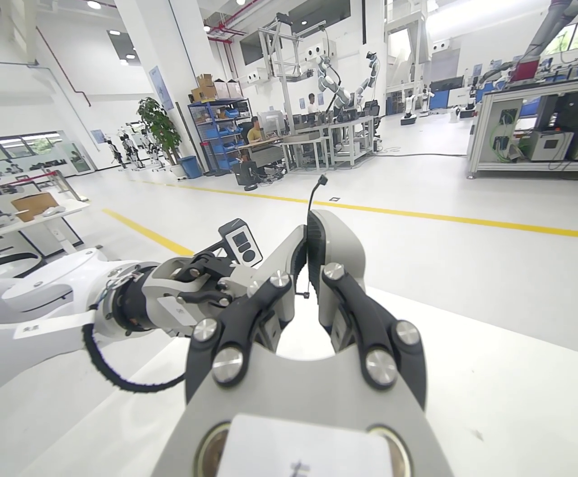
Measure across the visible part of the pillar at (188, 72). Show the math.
Real span ≈ 145.8 cm
Endpoints: (152, 87), (215, 62)
Span in pixels = √((215 - 152)² + (87 - 62)²) = 68 px
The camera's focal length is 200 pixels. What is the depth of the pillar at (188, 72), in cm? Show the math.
Distance from the camera = focal length × real span / span in pixels = 200 × 145.8 / 68 = 428.8 cm
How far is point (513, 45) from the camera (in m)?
4.256
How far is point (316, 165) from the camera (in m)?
4.094
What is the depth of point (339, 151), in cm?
398.8
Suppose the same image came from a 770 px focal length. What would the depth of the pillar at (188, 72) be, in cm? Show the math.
Distance from the camera = focal length × real span / span in pixels = 770 × 145.8 / 68 = 1651.0 cm
